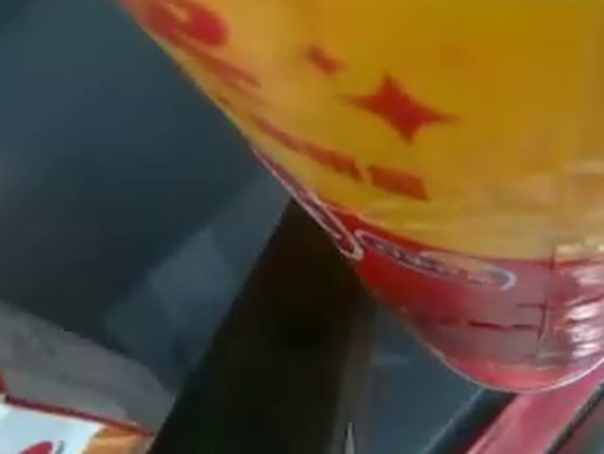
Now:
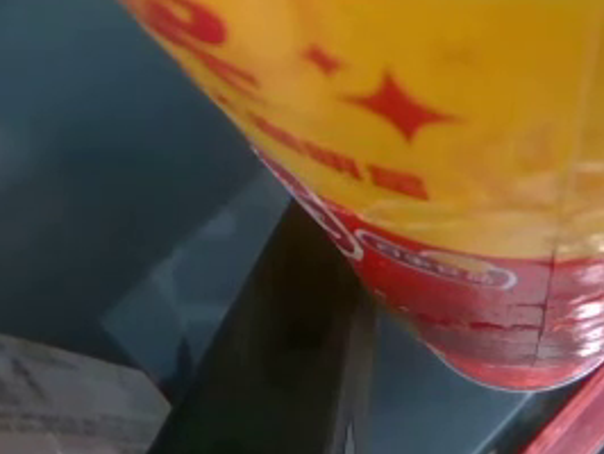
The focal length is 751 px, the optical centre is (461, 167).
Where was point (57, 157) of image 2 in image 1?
[61, 180]
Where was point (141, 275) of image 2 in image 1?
[138, 284]
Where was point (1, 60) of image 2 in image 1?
[10, 93]
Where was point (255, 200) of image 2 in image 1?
[243, 215]
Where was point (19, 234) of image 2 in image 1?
[25, 250]
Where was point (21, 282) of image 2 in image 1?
[26, 293]
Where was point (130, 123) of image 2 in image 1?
[129, 148]
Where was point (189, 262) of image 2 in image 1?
[182, 271]
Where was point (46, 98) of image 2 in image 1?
[52, 127]
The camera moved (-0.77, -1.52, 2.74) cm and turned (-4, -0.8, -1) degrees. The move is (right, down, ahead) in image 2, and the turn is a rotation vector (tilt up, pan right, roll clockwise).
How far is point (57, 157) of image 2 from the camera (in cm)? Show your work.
Same point in image 1: (61, 180)
Lens distortion: small
Corrected for the turn = (61, 180) rotated by (4, 0.8, 1) degrees = (74, 121)
Shift in y = 121 - 157 = -36 px
Pixels from centre = 121 - 167 = -46 px
Depth = (focal length * move down - pixels from centre * move ahead) / shift = (751 * (-1.52) - (-46) * 2.74) / (-36) = (-1141.52 - (-126.04)) / (-36) = -1015.48 / (-36) = 28.2 cm
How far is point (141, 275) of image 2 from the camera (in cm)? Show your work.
Same point in image 1: (138, 284)
Lens distortion: small
Corrected for the turn = (138, 284) rotated by (4, 0.8, 1) degrees = (151, 225)
Shift in y = 225 - 275 = -50 px
Pixels from centre = 225 - 167 = 58 px
Depth = (focal length * move down - pixels from centre * move ahead) / shift = (751 * (-1.52) - 58 * 2.74) / (-50) = (-1141.52 - 158.92) / (-50) = -1300.44 / (-50) = 26.0 cm
